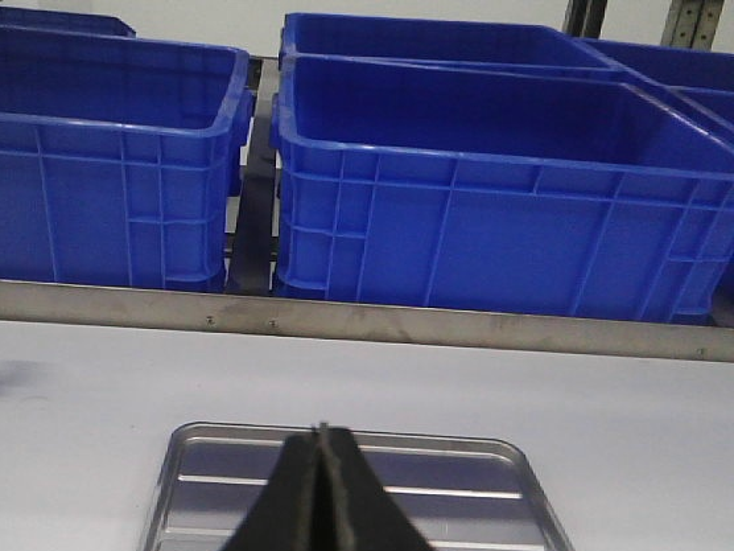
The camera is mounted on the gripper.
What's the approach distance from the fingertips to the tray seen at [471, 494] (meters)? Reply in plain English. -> For the fingertips to be even with the tray seen at [471, 494], the arm must advance 0.244 m.
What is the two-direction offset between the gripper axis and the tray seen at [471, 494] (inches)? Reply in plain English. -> To center the tray seen at [471, 494] on the tool axis, the gripper moves 3.9 in right and 7.3 in down.
